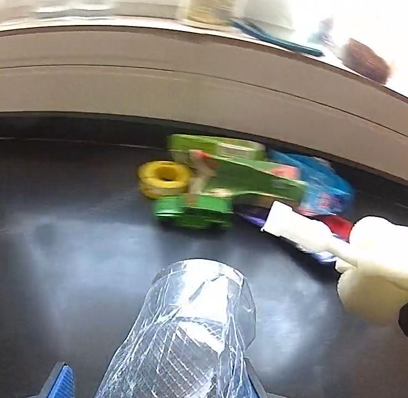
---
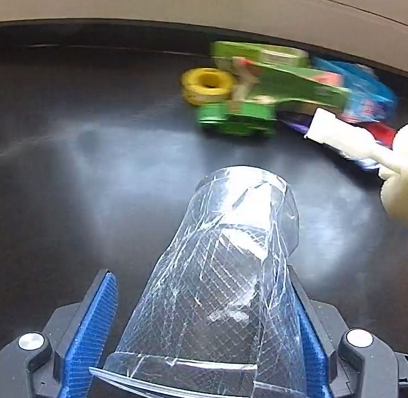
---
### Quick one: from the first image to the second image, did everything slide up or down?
up

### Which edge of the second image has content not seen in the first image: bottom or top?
bottom

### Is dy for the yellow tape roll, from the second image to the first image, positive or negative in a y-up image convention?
negative

